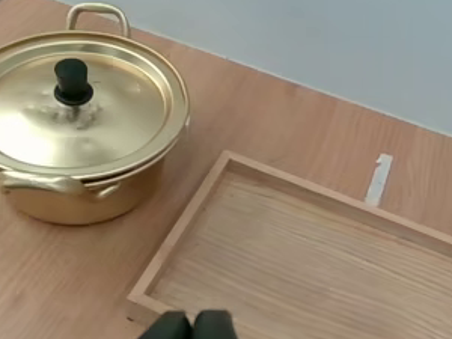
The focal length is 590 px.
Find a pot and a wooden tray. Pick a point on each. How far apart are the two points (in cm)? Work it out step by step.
Pot: pixel (71, 116), depth ≈ 41.4 cm
Wooden tray: pixel (383, 317), depth ≈ 41.5 cm
Offset across the image ≈ 26.3 cm
Depth offset = 41.5 - 41.4 = 0.1 cm
Straight-line distance = sqrt(offset across the image^2 + depth offset^2) = sqrt(26.3^2 + 0.1^2) = 26.3 cm
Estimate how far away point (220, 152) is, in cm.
51.7
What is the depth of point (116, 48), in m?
0.480
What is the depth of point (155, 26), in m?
0.616
